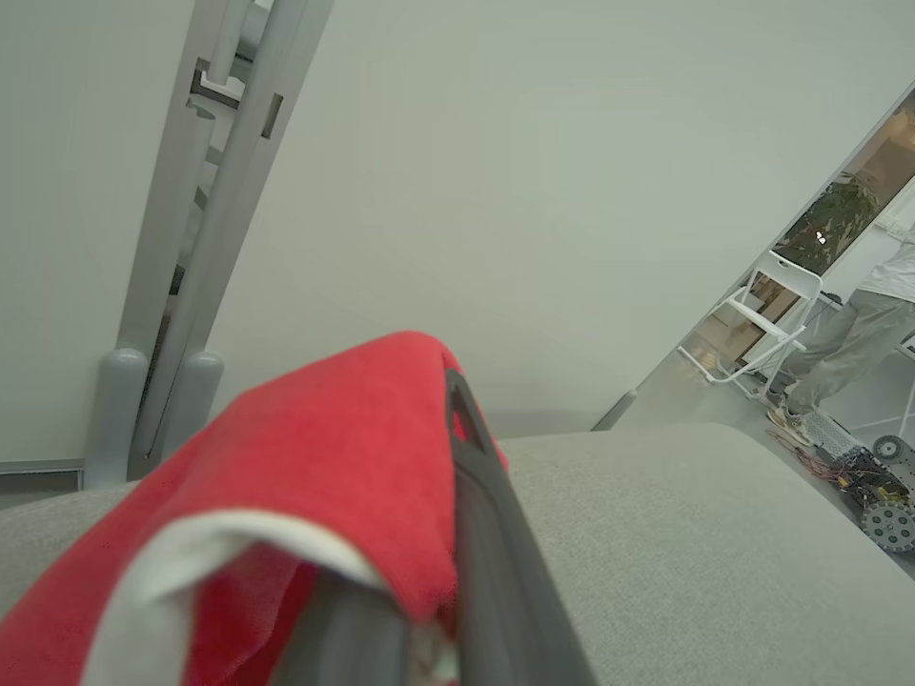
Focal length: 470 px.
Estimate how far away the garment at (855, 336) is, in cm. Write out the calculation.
Real size ≈ 77.5 cm
Endpoints: (790, 391), (900, 299)
Size in pixels = √((900 - 790)² + (391 - 299)²) = 143 px
Distance from the camera = focal length × real size / size in pixels = 470 × 77.5 / 143 = 254.7 cm
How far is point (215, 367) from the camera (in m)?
0.484
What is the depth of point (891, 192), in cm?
287.9
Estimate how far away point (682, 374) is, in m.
2.497
